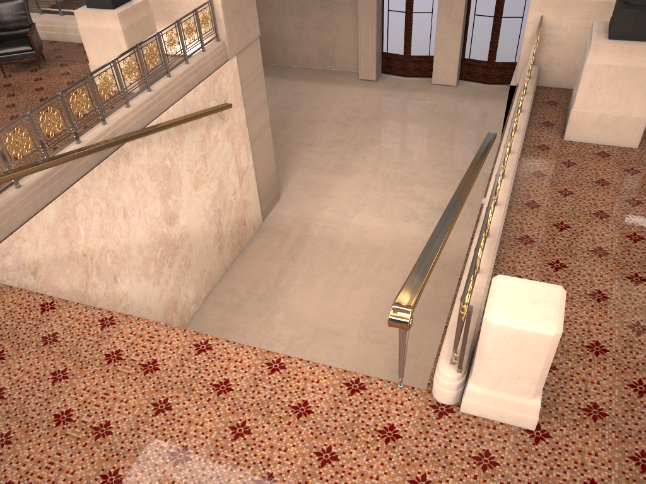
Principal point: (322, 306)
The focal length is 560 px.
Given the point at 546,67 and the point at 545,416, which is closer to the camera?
the point at 545,416

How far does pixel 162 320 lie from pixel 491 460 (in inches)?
220

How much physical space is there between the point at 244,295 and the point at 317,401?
17.7 ft

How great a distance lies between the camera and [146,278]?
282 inches

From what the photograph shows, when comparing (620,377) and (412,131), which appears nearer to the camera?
(620,377)

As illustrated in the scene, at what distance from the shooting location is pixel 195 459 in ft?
10.8

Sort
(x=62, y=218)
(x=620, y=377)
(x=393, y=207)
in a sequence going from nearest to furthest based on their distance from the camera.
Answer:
(x=620, y=377)
(x=62, y=218)
(x=393, y=207)

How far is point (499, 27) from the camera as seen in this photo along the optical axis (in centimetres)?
1293

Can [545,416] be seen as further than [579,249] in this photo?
No

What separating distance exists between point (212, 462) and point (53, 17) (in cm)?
871

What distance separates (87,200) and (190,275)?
2.42m

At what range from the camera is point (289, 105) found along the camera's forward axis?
1372cm

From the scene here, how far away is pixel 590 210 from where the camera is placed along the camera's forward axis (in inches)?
191

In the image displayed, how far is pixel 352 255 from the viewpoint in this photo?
9.34 metres

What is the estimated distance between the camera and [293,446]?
131 inches

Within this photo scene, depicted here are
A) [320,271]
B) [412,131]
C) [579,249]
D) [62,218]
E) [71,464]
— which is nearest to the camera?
[71,464]

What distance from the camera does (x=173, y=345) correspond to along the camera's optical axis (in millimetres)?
3971

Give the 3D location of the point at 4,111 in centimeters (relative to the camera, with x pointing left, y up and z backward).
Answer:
(407, 249, -712)

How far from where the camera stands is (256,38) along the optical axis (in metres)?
8.56

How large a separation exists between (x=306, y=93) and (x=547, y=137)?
31.2 feet

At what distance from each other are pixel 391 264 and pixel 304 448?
20.1 feet

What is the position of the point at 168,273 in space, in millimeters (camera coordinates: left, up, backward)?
(2117, 439, -7630)

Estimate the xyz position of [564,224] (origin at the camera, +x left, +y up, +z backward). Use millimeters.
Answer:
(-2060, 691, -4732)
